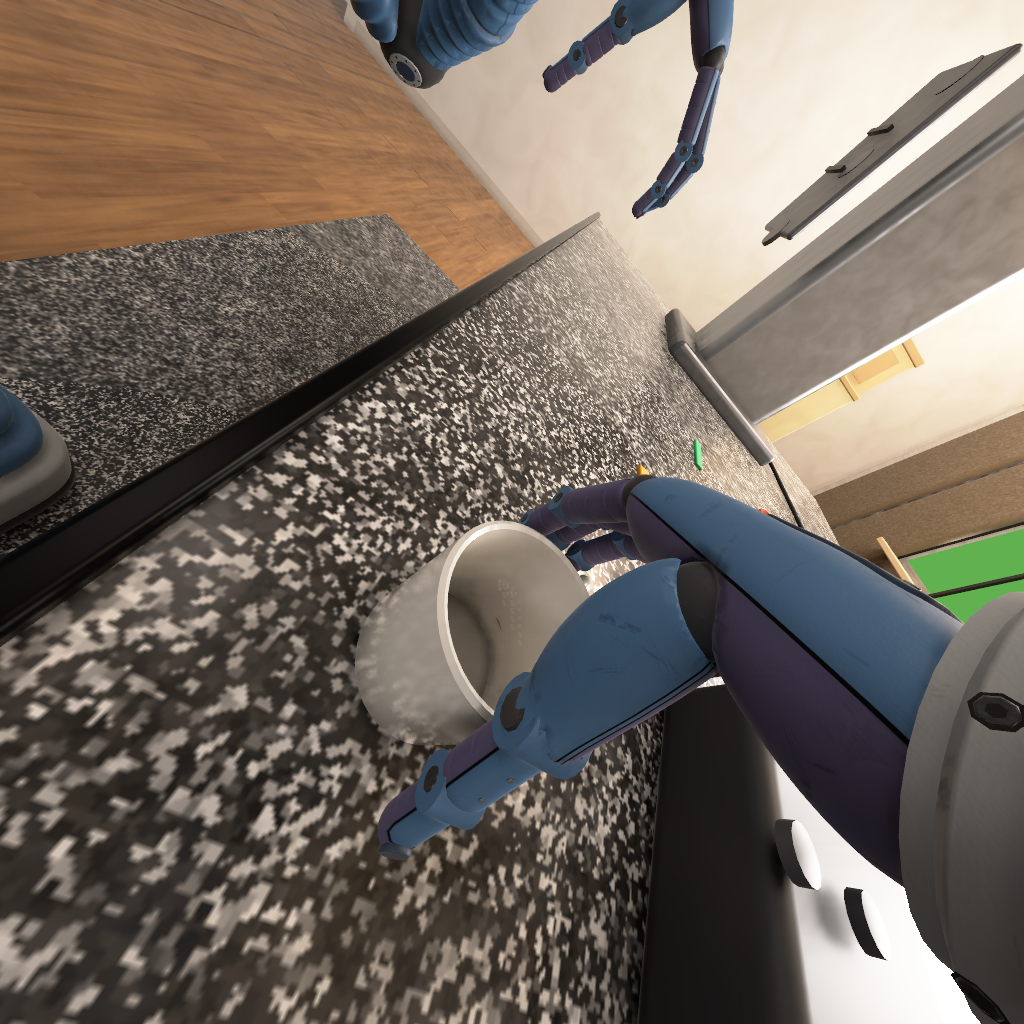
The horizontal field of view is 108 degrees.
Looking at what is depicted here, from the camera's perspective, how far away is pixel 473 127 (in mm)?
3306

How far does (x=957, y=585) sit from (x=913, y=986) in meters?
4.438

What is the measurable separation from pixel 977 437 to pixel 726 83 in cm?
384.3

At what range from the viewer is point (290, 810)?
0.460 feet

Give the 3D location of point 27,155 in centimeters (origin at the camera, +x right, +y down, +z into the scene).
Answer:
(-132.0, -97.1, 100.1)

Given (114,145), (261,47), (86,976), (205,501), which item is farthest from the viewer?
(261,47)

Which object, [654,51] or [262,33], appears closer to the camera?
[262,33]

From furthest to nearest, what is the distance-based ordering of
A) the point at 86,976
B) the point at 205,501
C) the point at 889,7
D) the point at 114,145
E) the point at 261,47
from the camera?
the point at 889,7 > the point at 261,47 > the point at 114,145 > the point at 205,501 > the point at 86,976

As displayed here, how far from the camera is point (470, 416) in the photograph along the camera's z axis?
0.325m

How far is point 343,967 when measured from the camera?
0.131 m

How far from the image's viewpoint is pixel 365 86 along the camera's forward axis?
2.769 metres

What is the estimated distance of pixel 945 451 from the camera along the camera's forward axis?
11.893 ft

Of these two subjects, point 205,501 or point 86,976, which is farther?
point 205,501

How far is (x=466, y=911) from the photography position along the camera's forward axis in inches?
6.36

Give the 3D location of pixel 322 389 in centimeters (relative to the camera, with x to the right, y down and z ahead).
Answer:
(-11.6, -7.5, 22.4)

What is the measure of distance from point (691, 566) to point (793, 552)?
2.0cm

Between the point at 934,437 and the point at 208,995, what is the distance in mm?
6005

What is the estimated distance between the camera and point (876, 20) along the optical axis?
244.1 cm

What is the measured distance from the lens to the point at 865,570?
2.62 inches

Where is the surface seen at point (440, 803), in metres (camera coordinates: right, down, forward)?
(-0.021, 0.084, 0.106)

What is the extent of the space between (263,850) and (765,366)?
1445 millimetres

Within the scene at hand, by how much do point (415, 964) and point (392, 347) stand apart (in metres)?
0.339

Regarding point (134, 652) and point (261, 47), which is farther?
point (261, 47)
